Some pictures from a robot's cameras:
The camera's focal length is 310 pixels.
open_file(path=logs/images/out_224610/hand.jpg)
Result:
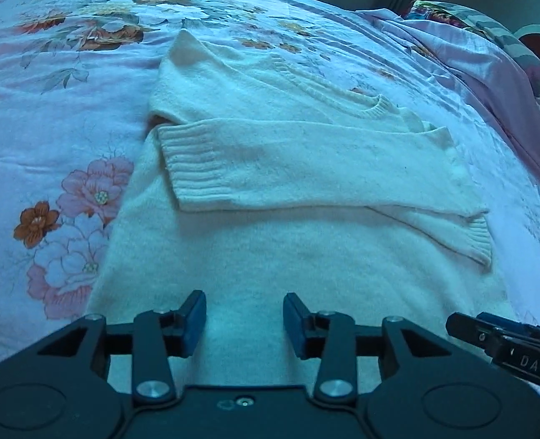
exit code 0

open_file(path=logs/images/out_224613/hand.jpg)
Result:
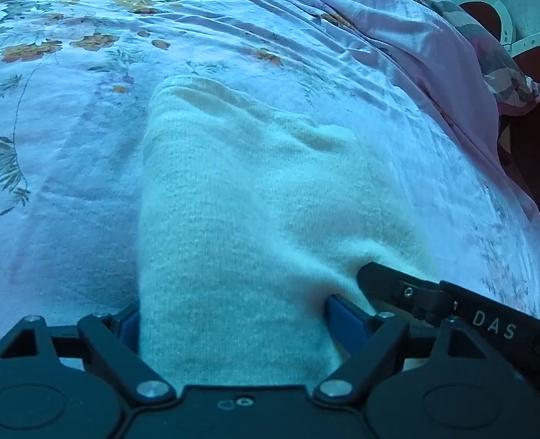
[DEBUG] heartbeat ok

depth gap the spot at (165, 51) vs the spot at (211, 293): 15.3 cm
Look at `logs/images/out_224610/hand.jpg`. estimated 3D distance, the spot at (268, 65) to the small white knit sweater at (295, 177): 20.0 cm
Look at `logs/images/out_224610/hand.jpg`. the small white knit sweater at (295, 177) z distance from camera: 22.8 cm
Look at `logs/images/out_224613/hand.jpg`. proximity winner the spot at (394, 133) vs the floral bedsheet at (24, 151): The floral bedsheet at (24, 151)
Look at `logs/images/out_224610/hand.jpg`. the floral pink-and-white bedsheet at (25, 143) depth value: 18.3 cm
